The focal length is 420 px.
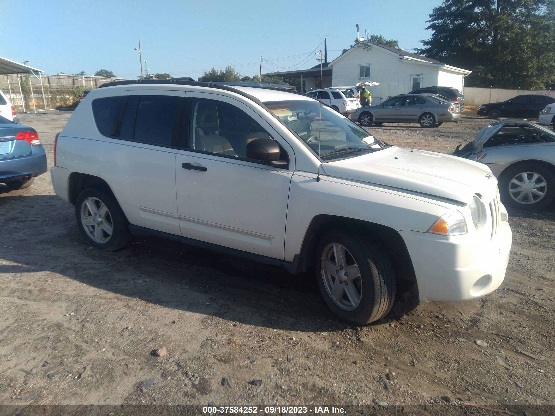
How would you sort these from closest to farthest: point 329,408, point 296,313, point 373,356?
1. point 329,408
2. point 373,356
3. point 296,313

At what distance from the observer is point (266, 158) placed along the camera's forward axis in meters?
3.52

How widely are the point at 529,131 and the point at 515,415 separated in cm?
572

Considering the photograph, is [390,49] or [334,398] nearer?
[334,398]

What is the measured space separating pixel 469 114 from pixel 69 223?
30.9 m

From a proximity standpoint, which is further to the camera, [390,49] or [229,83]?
[390,49]

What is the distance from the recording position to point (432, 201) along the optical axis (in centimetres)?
306

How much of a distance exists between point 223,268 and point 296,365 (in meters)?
1.86

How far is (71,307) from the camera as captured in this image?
3844 millimetres

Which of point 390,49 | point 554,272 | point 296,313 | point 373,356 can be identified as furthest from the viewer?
point 390,49

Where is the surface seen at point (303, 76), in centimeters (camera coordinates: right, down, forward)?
(267, -1344, 4309)

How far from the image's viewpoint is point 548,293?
3996mm

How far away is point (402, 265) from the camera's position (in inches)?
131

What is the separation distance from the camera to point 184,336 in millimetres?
3377

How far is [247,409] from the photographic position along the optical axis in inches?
103

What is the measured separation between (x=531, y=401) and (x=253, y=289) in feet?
7.93

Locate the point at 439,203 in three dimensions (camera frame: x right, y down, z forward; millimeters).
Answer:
(1176, -32, 3045)

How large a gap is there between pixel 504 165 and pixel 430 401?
16.3 feet

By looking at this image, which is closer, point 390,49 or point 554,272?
point 554,272

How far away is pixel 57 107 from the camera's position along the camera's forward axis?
131 ft

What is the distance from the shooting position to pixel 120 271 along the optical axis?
461 cm

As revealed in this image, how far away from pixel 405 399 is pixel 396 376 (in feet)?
0.74

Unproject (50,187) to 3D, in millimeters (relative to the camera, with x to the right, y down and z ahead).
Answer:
(-4555, -414, 8430)
